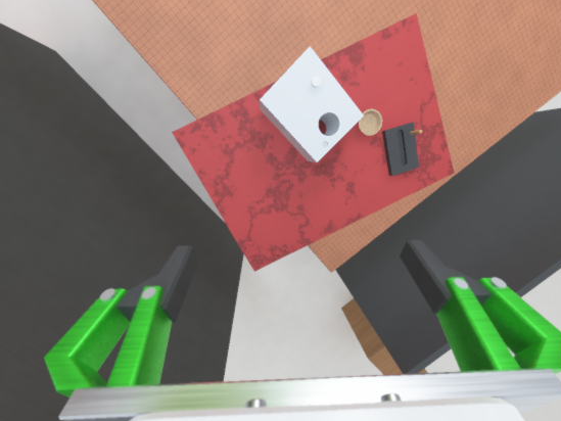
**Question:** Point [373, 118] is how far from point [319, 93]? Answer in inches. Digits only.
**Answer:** 6.0

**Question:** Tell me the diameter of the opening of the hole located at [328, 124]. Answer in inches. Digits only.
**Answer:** 1.5

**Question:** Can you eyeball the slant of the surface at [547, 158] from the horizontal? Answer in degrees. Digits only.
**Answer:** 90

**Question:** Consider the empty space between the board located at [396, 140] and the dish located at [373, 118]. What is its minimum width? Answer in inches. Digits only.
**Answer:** 0.4

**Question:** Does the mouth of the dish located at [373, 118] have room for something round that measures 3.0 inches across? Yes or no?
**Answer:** No

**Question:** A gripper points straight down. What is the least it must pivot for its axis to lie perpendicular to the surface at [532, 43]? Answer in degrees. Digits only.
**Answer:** 0

